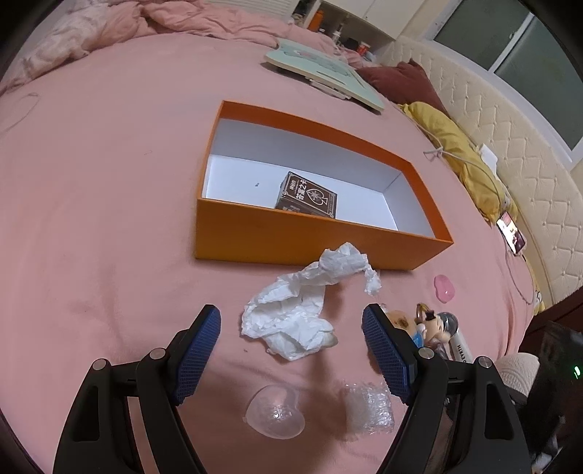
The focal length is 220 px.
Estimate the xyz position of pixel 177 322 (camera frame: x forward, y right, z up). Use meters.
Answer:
(0.124, -0.071, -0.047)

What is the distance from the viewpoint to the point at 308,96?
404mm

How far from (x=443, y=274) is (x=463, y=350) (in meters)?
0.115

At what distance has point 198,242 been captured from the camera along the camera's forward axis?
134 mm

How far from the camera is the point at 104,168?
0.493 feet

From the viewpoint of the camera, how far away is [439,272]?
259 millimetres

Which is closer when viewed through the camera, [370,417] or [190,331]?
[190,331]

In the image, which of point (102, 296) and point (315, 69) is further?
point (315, 69)

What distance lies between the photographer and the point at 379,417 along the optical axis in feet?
0.355

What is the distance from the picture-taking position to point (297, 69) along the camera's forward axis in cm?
43.3

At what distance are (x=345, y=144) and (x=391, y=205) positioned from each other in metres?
0.110

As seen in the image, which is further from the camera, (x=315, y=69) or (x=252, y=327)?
(x=315, y=69)

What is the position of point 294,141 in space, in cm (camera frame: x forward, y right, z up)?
(21.1, 0.4, 10.9)

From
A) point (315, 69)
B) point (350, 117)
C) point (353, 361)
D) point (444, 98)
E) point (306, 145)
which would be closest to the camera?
point (353, 361)

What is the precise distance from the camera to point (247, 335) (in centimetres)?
13.0

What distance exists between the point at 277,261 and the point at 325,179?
13.4cm

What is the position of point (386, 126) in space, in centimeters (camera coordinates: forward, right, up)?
(50.2, 25.4, 32.7)

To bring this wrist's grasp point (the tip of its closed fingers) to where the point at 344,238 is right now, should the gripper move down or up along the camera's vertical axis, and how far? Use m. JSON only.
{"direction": "up", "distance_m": 0.041}

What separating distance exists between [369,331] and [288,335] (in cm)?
4.8

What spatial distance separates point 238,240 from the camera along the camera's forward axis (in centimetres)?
13.8

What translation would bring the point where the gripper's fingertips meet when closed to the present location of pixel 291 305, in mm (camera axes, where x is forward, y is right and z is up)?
(4, 1, 0)

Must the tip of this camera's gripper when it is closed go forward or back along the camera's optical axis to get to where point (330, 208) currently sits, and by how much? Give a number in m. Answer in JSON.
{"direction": "forward", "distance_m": 0.076}

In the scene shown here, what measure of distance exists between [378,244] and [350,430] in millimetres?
144

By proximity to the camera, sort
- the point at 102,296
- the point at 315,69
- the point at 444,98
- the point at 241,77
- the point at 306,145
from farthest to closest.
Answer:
1. the point at 444,98
2. the point at 315,69
3. the point at 241,77
4. the point at 306,145
5. the point at 102,296

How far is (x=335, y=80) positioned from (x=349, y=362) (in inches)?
25.62

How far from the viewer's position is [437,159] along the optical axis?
0.562m

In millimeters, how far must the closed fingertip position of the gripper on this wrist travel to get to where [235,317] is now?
40
